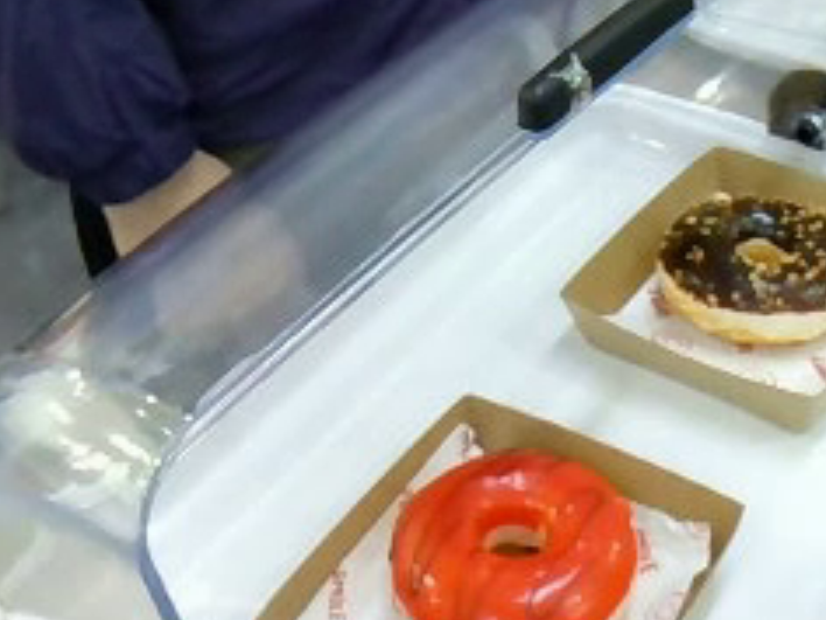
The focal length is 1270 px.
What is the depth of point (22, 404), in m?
0.34
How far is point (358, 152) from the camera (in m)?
0.39
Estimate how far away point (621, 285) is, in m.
0.58
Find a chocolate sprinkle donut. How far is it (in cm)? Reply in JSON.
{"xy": [740, 253], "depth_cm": 57.8}
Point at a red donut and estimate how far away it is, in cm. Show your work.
Position in the image: (516, 551)
Edges: (393, 560), (635, 560)
Span in pixels = 635 - 393 = 242 px
Actual span ≈ 8.8 cm
Distance = focal length · actual span / span in pixels = 1270 · 8.8 / 242 = 46.2 cm
